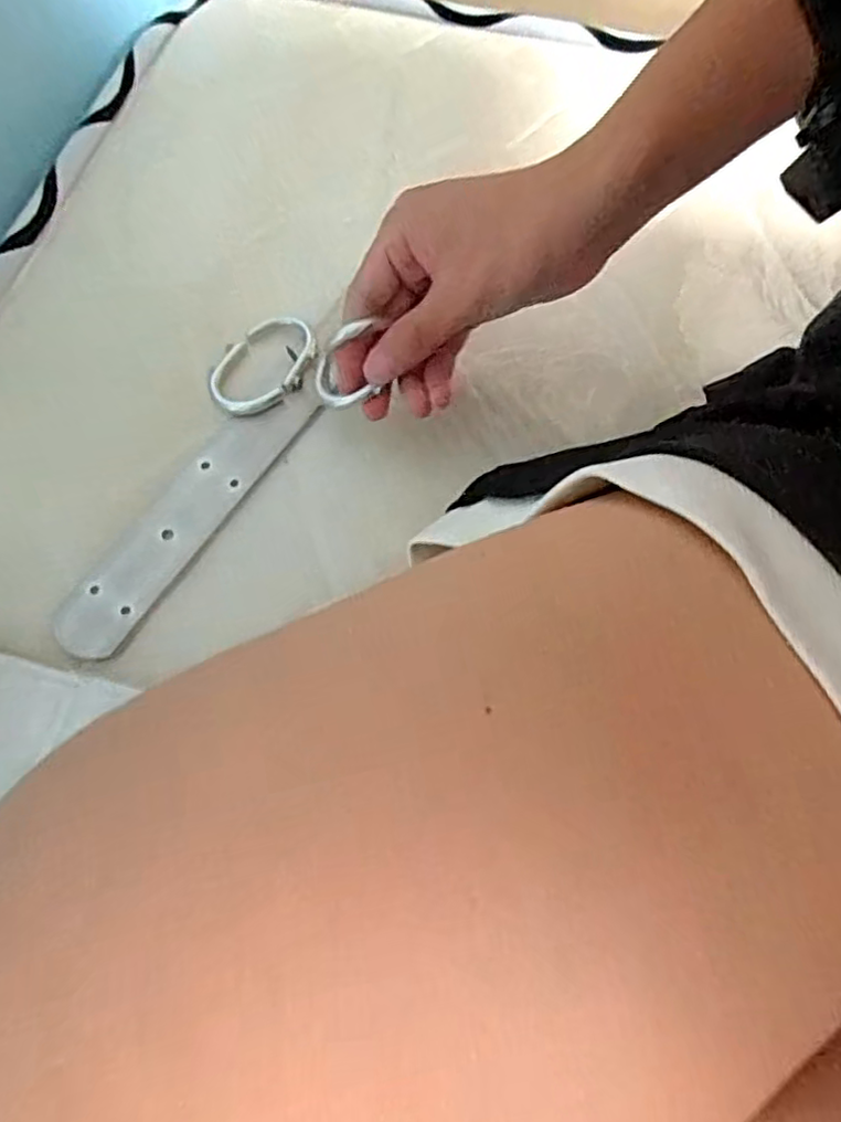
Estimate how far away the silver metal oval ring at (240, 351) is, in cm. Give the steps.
Endpoints: (217, 407), (311, 328)
Actual size ≈ 6.2 cm
Size in the image = √((311 - 217)² + (407 - 328)²) = 123 px
Focal length ≈ 690 px
Depth = focal length · actual size / size in the image = 690 · 6.2 / 123 = 34.8 cm
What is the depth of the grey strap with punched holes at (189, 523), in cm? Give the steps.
Endpoints: (307, 383), (74, 659)
Actual size ≈ 16.7 cm
Size in the image = √((307 - 74)² + (659 - 383)²) = 361 px
Depth = focal length · actual size / size in the image = 690 · 16.7 / 361 = 31.9 cm
